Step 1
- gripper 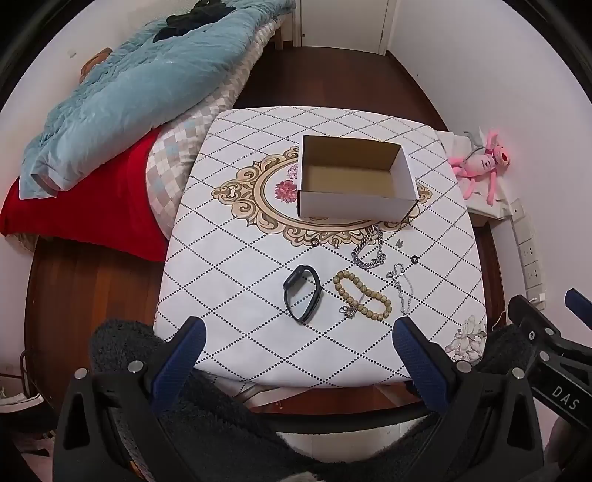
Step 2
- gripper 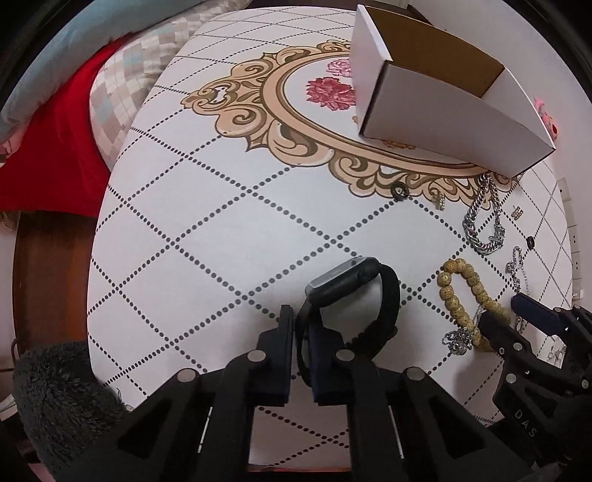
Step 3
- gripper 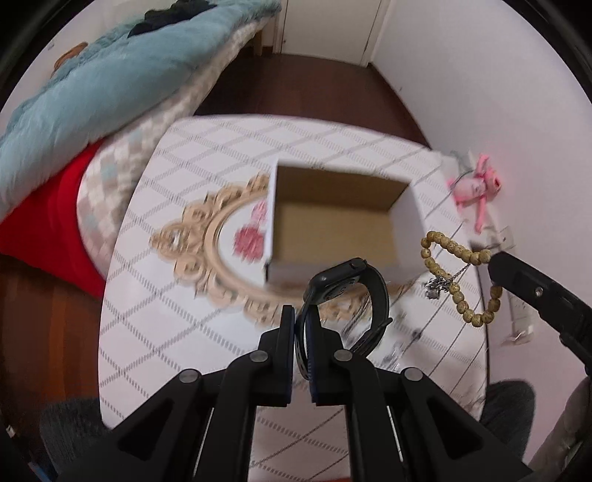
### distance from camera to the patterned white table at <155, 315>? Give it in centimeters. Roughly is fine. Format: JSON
{"value_cm": 22}

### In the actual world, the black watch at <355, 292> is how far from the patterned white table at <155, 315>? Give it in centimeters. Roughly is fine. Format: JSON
{"value_cm": 24}

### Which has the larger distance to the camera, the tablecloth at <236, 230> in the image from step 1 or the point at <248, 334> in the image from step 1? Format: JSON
{"value": "tablecloth at <236, 230> in the image from step 1"}

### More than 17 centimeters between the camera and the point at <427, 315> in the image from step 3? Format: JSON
{"value": true}

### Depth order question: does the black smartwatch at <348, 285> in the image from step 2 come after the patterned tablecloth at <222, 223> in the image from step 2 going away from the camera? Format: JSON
{"value": false}

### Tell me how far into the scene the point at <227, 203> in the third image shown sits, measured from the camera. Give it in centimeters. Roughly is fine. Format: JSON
{"value_cm": 29}

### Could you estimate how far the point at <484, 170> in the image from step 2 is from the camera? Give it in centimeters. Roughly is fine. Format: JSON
{"value_cm": 15}

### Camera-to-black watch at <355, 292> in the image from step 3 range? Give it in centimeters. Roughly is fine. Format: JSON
{"value_cm": 26}

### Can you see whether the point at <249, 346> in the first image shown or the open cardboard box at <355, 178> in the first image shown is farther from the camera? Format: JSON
{"value": "open cardboard box at <355, 178> in the first image shown"}

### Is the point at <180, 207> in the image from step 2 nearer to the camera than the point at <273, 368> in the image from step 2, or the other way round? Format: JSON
{"value": "point at <273, 368> in the image from step 2"}

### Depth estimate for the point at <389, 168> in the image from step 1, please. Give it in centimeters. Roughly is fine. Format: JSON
{"value_cm": 39}

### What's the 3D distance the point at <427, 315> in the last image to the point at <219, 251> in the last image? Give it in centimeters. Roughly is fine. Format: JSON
{"value_cm": 28}

